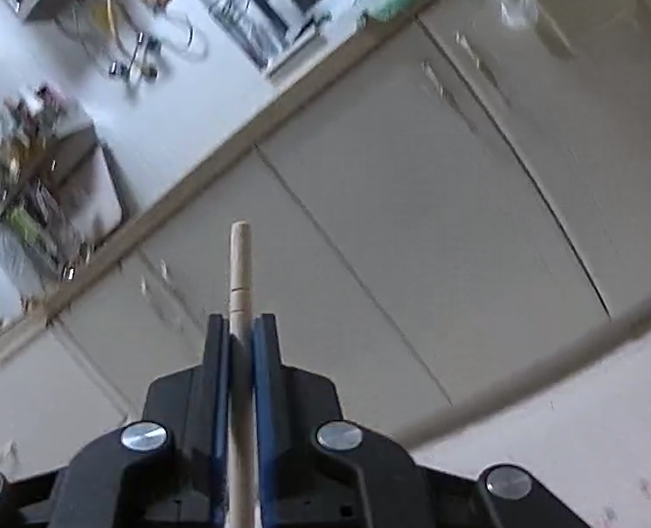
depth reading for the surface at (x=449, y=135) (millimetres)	886
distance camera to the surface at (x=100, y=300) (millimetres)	1280
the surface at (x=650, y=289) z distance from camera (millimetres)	905
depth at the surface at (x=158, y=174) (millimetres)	1747
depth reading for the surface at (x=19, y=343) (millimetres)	1224
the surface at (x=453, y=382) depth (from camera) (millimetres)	1082
